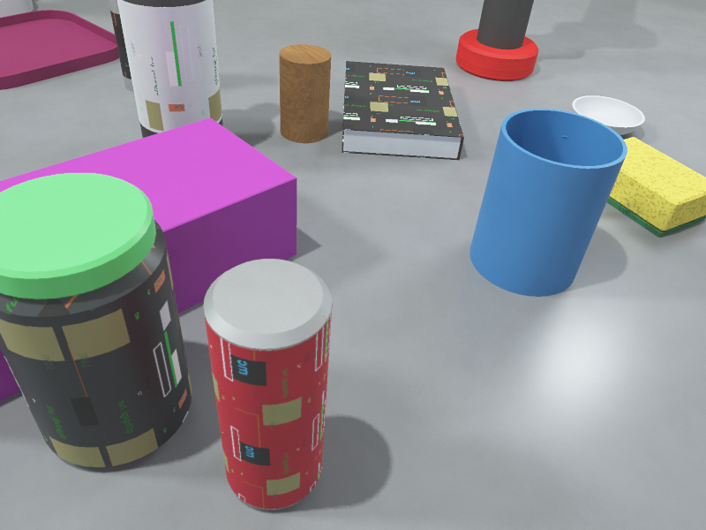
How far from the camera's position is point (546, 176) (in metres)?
0.39

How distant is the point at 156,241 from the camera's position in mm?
276

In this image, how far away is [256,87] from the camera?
70.7 centimetres

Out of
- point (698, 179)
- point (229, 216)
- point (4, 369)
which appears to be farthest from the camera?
point (698, 179)

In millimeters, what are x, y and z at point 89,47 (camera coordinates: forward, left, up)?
(757, 343, 283)

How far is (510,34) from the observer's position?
0.75m

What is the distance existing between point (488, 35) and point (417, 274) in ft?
1.47

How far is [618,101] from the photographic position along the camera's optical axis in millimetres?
695

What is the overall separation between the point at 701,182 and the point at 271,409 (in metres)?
0.47

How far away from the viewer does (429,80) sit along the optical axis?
0.69 meters

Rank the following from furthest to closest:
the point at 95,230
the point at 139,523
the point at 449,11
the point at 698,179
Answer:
the point at 449,11 > the point at 698,179 > the point at 139,523 > the point at 95,230

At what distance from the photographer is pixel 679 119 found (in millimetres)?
719

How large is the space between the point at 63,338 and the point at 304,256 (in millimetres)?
239

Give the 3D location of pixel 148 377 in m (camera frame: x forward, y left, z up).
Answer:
(0.290, 0.102, -0.056)

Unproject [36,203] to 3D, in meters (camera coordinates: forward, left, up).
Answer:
(0.264, 0.144, 0.028)

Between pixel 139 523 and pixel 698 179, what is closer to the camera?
pixel 139 523

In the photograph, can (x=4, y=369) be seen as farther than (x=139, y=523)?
Yes

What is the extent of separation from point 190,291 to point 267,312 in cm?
19.3

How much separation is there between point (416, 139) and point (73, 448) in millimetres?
421

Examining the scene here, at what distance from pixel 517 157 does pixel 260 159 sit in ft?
0.61

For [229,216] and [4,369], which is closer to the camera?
[4,369]

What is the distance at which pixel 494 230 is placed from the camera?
1.435ft

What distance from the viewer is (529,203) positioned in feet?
1.32
